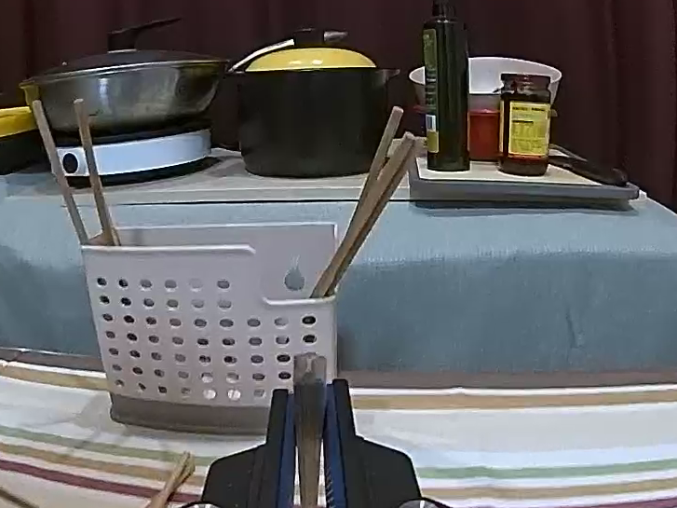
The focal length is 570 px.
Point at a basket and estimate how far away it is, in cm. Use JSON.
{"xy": [205, 323], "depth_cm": 39.6}
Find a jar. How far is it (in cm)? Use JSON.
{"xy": [525, 100], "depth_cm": 65.1}
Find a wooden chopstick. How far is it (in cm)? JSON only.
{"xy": [39, 113], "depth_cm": 36.5}
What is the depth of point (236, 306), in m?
0.389
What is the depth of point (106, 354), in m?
0.422
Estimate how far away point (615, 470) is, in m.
0.335
